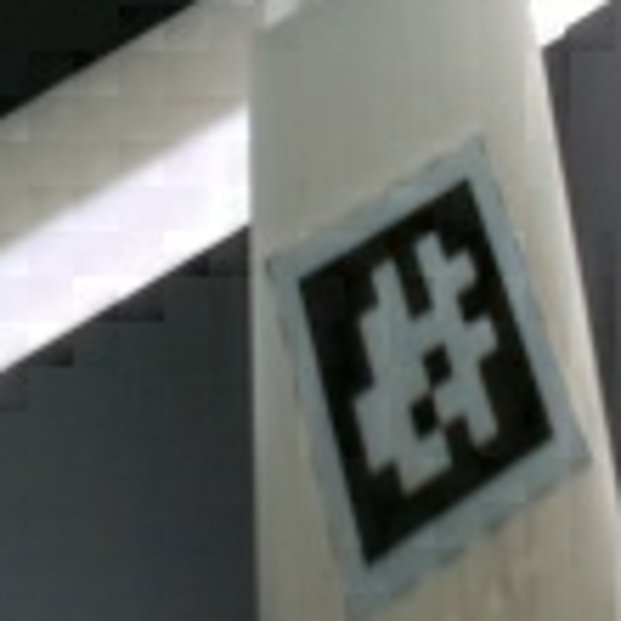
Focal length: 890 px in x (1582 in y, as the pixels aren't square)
Depth order question: does the spot at pixel x=31, y=200 come after the spot at pixel x=166, y=375 going away from the camera?
Nope
Distance from camera to the spot at pixel x=443, y=471: does it exceed 4.8 cm?
Yep
Give the depth of the spot at pixel x=488, y=510 relative to the camera. Tell me briefly.
I'd say 8.0 cm.
how far away is the spot at pixel x=578, y=47 from the camera in this shot
Tell me briefly.
Roughly 25.8 cm.
depth of the spot at pixel x=239, y=138
Tell me briefly.
I'd say 21.8 cm.
Camera-to-spot at pixel x=358, y=584 range? Tell me briefly.
Roughly 8.1 cm.
